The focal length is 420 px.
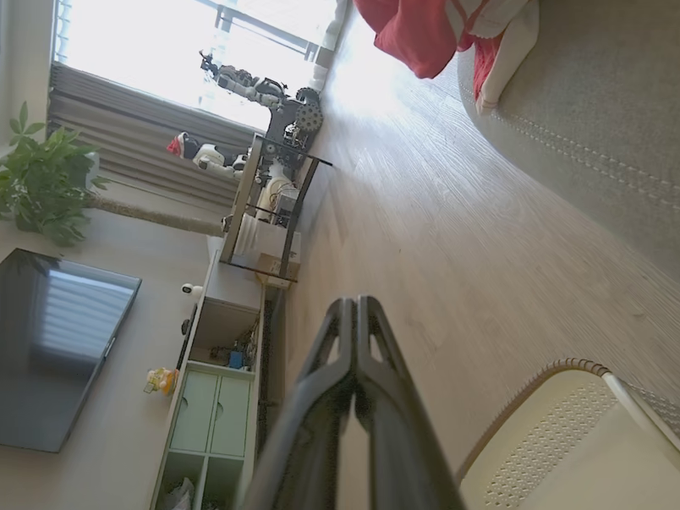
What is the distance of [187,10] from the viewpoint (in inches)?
135.38

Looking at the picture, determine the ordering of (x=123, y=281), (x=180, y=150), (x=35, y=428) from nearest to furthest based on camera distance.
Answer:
(x=35, y=428) < (x=123, y=281) < (x=180, y=150)

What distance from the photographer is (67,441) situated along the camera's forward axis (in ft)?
6.31

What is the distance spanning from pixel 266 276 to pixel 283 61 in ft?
7.06

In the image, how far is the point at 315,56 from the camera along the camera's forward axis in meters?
3.56

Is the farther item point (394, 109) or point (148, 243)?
point (148, 243)

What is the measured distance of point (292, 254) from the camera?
2597 millimetres

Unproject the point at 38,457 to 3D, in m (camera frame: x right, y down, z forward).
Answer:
(-1.293, 0.871, 1.831)

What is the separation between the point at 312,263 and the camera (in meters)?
2.29

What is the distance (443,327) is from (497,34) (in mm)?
708

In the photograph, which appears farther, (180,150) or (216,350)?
(180,150)

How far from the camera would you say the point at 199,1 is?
11.171ft

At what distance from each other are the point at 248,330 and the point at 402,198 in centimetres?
149.8

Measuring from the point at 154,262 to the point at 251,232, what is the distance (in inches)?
36.80

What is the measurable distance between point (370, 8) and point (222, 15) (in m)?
3.80

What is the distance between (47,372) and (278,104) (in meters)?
2.29

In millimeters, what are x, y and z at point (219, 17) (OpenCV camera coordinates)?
(-1011, -1991, 3464)

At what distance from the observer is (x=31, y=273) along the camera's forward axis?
8.645 ft

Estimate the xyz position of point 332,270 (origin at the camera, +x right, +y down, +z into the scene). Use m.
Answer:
(-0.032, 0.068, 1.859)

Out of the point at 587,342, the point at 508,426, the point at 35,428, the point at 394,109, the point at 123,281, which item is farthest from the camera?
the point at 123,281

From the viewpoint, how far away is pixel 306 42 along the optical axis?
3.60 metres

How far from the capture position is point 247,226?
2.62m

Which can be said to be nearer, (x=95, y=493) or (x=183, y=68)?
(x=95, y=493)
